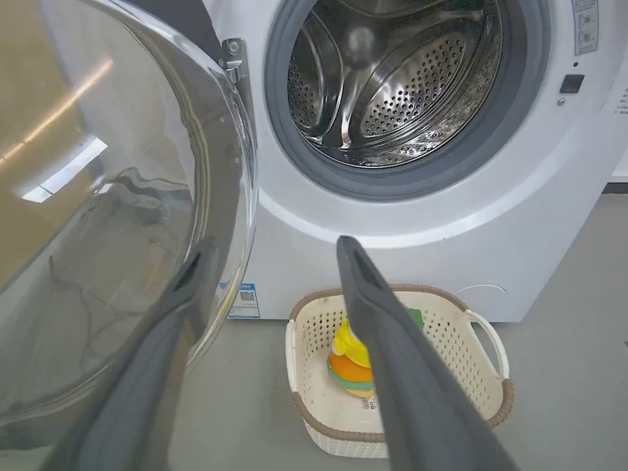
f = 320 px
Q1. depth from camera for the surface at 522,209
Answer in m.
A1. 0.498 metres

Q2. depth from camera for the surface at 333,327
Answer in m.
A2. 0.612 metres

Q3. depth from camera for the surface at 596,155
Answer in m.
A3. 0.442 metres

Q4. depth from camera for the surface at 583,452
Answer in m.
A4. 0.519 metres

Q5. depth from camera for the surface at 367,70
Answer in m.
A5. 0.735 metres

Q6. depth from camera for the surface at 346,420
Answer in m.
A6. 0.553 metres

